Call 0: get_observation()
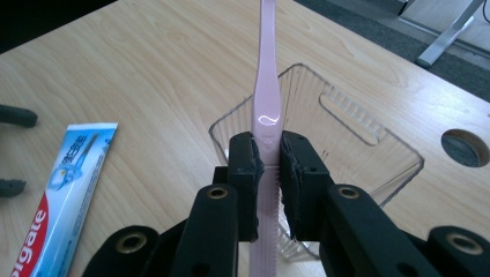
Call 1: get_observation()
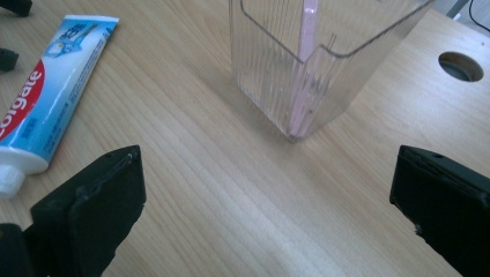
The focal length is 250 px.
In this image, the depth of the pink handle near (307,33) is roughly 20.3 centimeters.
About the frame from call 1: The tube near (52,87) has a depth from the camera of 20.8 centimeters.
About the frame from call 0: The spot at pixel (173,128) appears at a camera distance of 30.3 centimeters.
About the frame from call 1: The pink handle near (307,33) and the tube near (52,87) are 21.6 centimeters apart.
